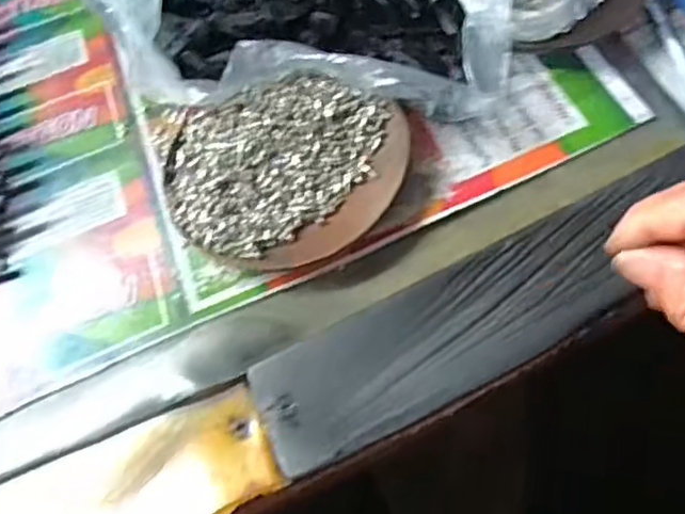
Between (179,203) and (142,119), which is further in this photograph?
(142,119)

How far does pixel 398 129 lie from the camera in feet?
1.024

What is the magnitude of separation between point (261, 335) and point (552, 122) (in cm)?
17.1

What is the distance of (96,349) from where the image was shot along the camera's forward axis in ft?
1.019

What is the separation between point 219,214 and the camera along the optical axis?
0.307m

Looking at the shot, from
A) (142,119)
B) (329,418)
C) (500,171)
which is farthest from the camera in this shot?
(142,119)

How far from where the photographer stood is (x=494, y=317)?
274 mm

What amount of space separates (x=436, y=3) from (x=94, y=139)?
7.63 inches

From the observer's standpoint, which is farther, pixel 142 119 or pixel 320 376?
pixel 142 119

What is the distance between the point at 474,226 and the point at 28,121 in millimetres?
246

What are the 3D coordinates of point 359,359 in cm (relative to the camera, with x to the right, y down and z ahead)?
(0.9, 4.0, 27.6)

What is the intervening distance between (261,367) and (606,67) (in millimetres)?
225

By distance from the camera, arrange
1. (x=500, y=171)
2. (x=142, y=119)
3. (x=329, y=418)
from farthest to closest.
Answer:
(x=142, y=119) → (x=500, y=171) → (x=329, y=418)

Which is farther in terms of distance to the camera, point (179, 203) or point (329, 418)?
point (179, 203)

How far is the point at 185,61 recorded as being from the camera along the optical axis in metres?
0.334

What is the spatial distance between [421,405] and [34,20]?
1.097 feet

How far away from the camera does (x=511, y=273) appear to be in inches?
10.99

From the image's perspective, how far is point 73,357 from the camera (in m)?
0.312

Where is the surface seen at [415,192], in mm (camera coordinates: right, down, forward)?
(36, -32, 309)

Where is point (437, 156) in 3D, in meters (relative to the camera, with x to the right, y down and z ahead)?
(0.049, -0.050, 0.318)

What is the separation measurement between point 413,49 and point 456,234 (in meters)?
0.100

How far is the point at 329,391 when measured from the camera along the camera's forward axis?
0.898ft

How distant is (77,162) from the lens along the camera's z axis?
0.357 m
